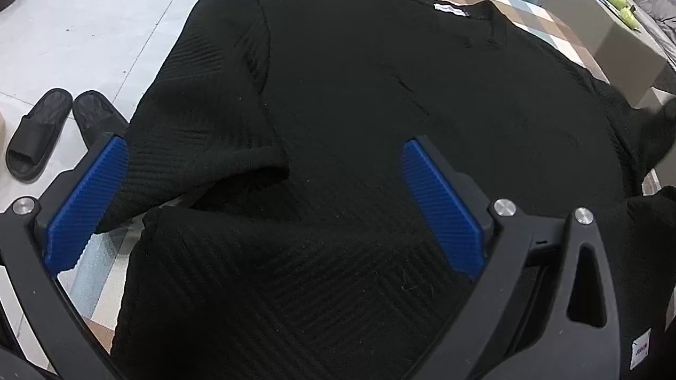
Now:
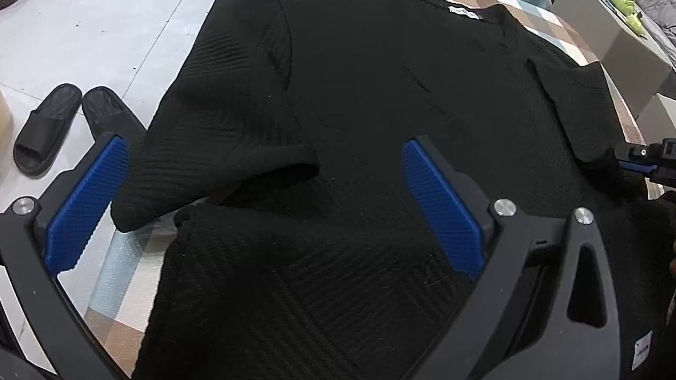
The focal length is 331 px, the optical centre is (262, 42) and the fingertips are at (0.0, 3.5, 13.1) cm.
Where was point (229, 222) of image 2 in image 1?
[194, 224]
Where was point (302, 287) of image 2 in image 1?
[273, 290]
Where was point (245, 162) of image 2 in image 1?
[215, 165]
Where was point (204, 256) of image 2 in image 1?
[168, 258]
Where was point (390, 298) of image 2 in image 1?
[367, 301]
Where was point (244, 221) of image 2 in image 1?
[213, 224]
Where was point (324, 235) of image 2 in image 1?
[296, 237]
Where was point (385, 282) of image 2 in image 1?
[361, 285]
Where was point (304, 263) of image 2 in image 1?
[275, 265]
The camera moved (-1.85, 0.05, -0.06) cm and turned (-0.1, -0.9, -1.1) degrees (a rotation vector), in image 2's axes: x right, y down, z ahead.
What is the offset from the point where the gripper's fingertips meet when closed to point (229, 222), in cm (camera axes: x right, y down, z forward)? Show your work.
Same point in image 1: (194, 224)
Lens distortion: too large to triangulate
Depth ~ 17.7 cm
Right of the camera ~ -2.0 cm
Down from the camera ~ 10.8 cm
Offset = (right, down, depth) - fingertips = (-2.0, 10.8, 17.7) - (0.0, 3.5, 13.1) = (-2.0, 7.3, 4.6) cm
Between the fingers? no
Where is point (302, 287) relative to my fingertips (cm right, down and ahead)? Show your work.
Same point in image 1: (273, 290)
Lens distortion: too large to triangulate
Depth ~ 16.2 cm
Right of the camera ~ 2.5 cm
Down from the camera ~ 15.2 cm
Offset = (right, down, depth) - fingertips = (2.5, 15.2, 16.2) - (0.0, 3.5, 13.1) = (2.5, 11.7, 3.1) cm
Between the fingers? no
